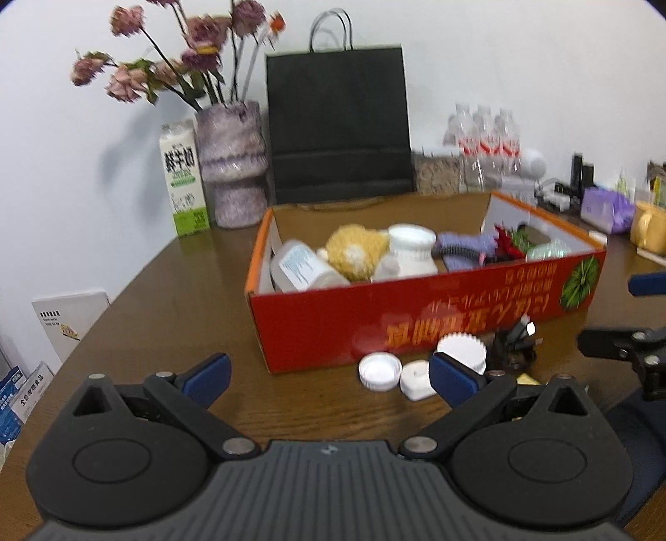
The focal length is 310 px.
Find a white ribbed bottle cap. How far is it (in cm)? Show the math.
Pixel: (380, 368)
Edges: (358, 371), (401, 371)
Apparent size = 401 - 358 = 43 px
Actual size: about 3.0 cm
Distance = focal length * actual size / apparent size = 310 * 3.0 / 43 = 21.6 cm
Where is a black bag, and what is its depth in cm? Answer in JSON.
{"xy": [338, 122], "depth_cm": 51.2}
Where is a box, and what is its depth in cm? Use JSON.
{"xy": [324, 327], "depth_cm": 20.6}
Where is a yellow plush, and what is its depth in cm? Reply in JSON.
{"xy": [354, 249], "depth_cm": 29.8}
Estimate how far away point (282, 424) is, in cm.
18.4
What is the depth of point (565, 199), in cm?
57.0
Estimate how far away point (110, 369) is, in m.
0.234
